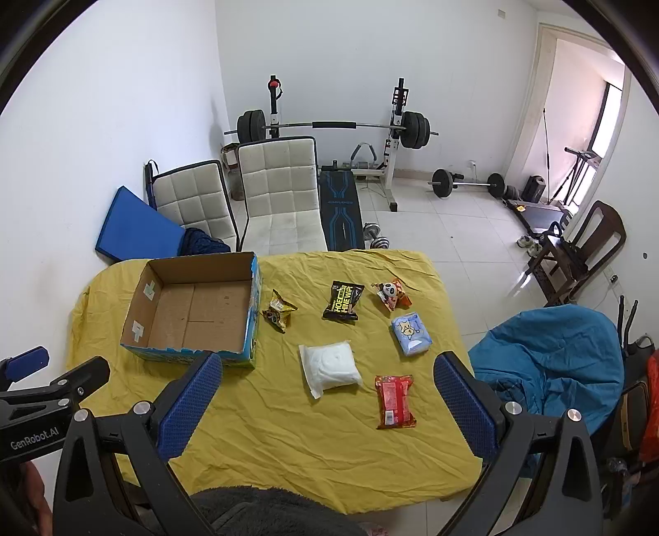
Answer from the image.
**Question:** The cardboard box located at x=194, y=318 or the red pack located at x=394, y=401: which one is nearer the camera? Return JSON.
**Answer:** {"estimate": "red pack"}

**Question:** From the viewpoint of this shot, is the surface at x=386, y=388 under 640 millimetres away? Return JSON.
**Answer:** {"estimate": true}

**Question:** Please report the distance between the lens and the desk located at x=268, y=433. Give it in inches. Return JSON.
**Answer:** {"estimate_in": 18.0}

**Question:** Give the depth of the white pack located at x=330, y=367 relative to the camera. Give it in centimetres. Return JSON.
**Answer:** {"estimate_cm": 50.3}

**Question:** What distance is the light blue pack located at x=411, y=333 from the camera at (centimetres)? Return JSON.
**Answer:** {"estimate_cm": 57.0}

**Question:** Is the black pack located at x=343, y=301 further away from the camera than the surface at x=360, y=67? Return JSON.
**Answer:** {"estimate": false}

